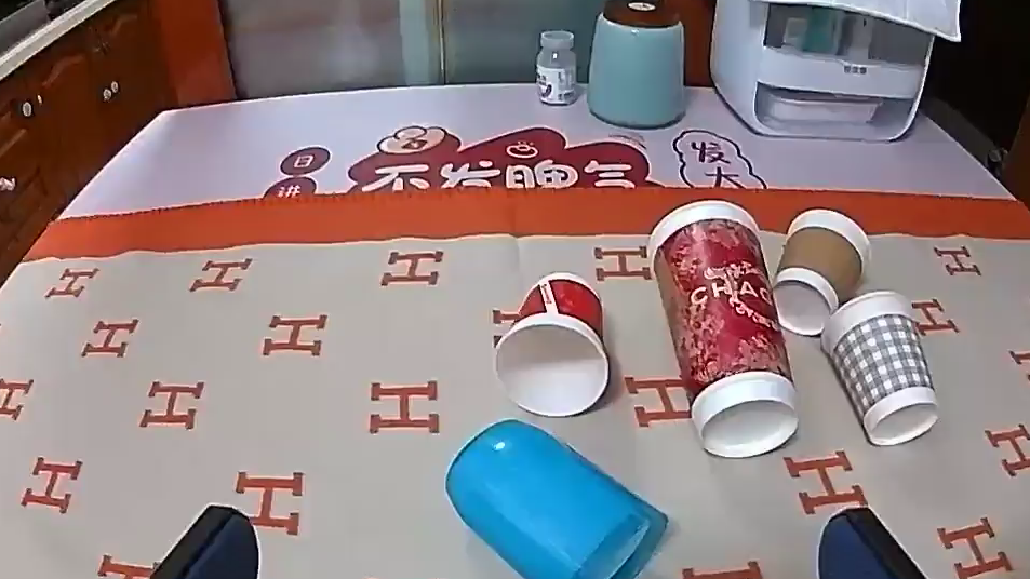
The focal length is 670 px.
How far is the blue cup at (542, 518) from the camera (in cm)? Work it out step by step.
Physical size ≈ 6.2 cm
Edge pixels: (506, 561), (590, 463)
Size in the image = √((590 − 506)² + (561 − 463)²) = 129 px
Distance = focal length × physical size ÷ size in the image = 670 × 6.2 ÷ 129 = 32.2 cm
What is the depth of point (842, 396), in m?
0.415
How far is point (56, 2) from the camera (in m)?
1.417
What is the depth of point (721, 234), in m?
0.419
